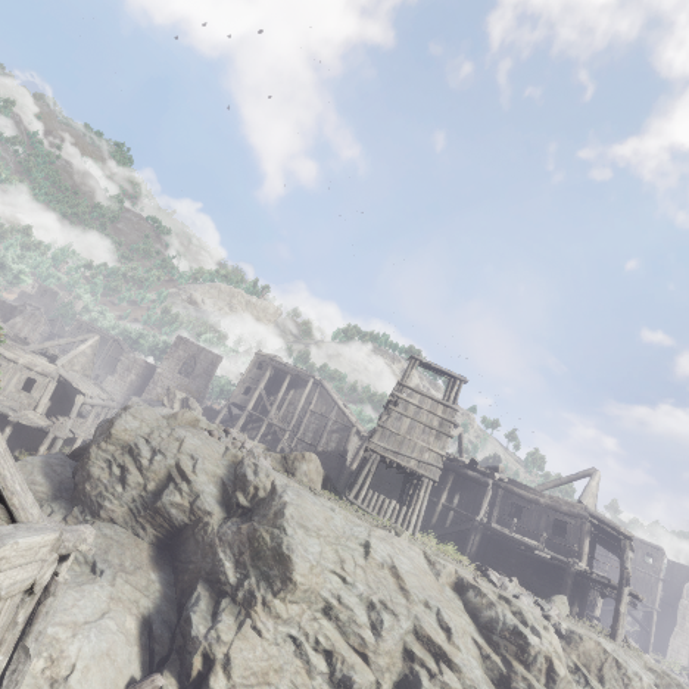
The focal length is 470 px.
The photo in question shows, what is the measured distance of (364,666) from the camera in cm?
1396

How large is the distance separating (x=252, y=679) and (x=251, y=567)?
2708 mm

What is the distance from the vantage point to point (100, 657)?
11727 mm

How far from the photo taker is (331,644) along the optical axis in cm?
1373

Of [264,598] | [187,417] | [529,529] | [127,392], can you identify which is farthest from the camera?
[127,392]

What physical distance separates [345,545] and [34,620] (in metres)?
9.19

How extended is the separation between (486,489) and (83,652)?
22.5 metres

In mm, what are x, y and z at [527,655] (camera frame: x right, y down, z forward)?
(5738, 9835, 16170)

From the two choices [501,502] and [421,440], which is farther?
[501,502]

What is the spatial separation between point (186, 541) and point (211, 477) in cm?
217

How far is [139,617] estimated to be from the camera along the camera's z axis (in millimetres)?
13891

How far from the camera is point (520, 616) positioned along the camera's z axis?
671 inches

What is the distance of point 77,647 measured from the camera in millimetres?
11290

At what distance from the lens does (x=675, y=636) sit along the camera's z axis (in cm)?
6054

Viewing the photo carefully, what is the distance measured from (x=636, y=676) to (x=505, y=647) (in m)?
5.18

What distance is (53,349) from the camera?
36.7 metres

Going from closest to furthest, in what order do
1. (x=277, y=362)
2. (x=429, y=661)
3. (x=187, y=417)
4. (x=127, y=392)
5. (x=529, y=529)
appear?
1. (x=429, y=661)
2. (x=187, y=417)
3. (x=529, y=529)
4. (x=277, y=362)
5. (x=127, y=392)

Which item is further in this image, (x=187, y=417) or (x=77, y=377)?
(x=77, y=377)

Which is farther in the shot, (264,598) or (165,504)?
(165,504)

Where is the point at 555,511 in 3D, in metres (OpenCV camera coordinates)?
(12.00, 9.51, 28.71)

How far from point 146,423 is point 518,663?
15.2 m

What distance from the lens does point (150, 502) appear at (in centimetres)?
1640

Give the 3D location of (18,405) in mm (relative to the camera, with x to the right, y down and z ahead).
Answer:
(-20221, 3785, 28230)
